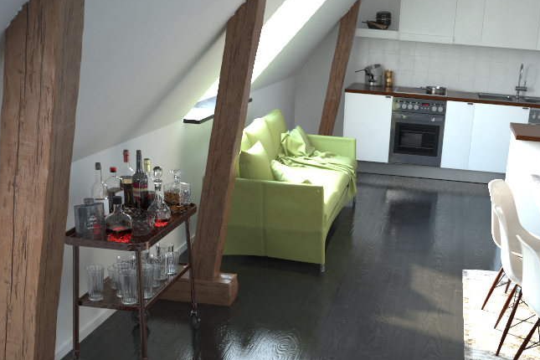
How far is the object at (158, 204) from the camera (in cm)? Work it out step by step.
Endpoints: (159, 166), (158, 227)
Physical size ≈ 29.1 cm
Apparent size = √((159 − 158)² + (227 − 166)²) = 61 px
Focal length ≈ 740 px
Depth = focal length × physical size / apparent size = 740 × 29.1 / 61 = 353.0 cm
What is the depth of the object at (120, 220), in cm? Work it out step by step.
Endpoints: (118, 203), (118, 242)
Physical size ≈ 17.1 cm
Apparent size = 242 − 203 = 39 px
Depth = focal length × physical size / apparent size = 740 × 17.1 / 39 = 324.5 cm
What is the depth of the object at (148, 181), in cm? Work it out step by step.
Endpoints: (148, 158), (145, 209)
Physical size ≈ 24.9 cm
Apparent size = √((148 − 145)² + (209 − 158)²) = 51 px
Depth = focal length × physical size / apparent size = 740 × 24.9 / 51 = 361.3 cm
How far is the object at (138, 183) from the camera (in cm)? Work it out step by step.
Endpoints: (138, 149), (141, 209)
Physical size ≈ 29.8 cm
Apparent size = √((141 − 138)² + (209 − 149)²) = 60 px
Depth = focal length × physical size / apparent size = 740 × 29.8 / 60 = 367.5 cm
